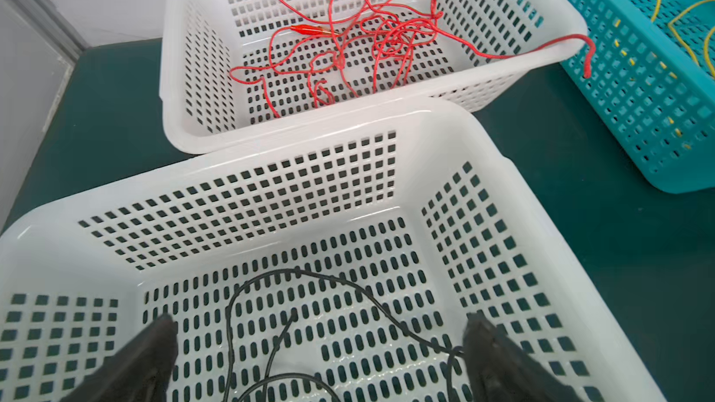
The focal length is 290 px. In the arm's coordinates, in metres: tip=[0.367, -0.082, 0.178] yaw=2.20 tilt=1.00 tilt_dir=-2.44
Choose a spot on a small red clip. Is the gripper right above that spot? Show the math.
Small red clip: pixel (302, 28)
Going straight down, the gripper lands at: (337, 345)
Error right in the picture ≈ -0.028 m
Error up in the picture ≈ 0.347 m
Picture right, in the arm's axes = (cos(yaw), sin(yaw)) = (cos(2.20), sin(2.20)) = (-0.589, 0.808)
Picture up, in the arm's axes = (-sin(yaw), cos(yaw)) = (-0.808, -0.589)
Move = error right × picture right + error up × picture up = -0.028 × (-0.589, 0.808) + 0.347 × (-0.808, -0.589) = (-0.264, -0.227) m
New position = tip + move = (0.367, -0.082) + (-0.264, -0.227) = (0.103, -0.309) m
Distance to move = √((-0.264)² + (-0.227)²) = 0.348 m
Lined up (within 0.02 m)? 0.348 ≥ 0.02, so no
